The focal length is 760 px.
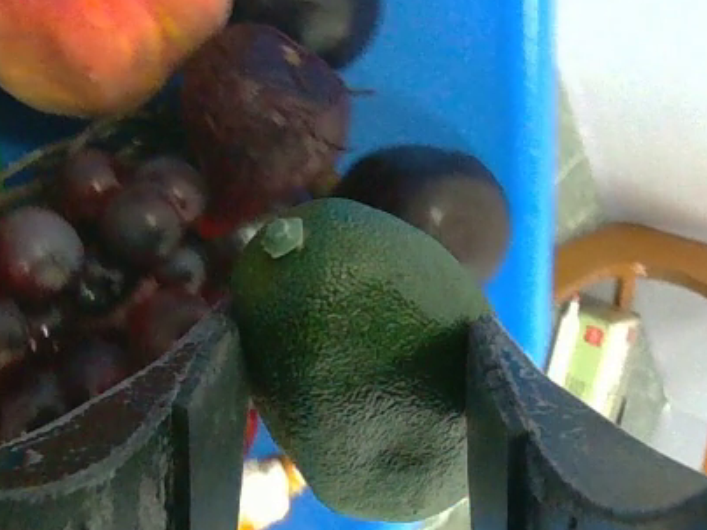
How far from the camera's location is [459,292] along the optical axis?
141 mm

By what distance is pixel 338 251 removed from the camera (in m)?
0.135

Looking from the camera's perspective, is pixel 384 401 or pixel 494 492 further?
pixel 384 401

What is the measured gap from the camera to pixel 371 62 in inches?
10.77

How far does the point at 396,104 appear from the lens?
0.275 meters

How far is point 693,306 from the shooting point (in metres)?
0.647

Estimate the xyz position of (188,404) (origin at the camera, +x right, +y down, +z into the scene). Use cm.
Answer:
(-2.1, 1.8, 9.8)

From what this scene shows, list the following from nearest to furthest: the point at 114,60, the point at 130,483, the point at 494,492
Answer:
the point at 130,483 → the point at 494,492 → the point at 114,60

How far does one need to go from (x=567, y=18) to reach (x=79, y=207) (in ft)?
1.194

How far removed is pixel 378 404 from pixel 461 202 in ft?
0.423

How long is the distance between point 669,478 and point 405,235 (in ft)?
0.262

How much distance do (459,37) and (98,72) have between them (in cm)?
11.8

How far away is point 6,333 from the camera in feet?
0.530

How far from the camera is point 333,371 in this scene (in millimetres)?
132

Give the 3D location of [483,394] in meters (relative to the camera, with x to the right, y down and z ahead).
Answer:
(0.020, 0.019, 0.113)

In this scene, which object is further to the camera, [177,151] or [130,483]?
[177,151]

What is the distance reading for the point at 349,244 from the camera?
13.6cm
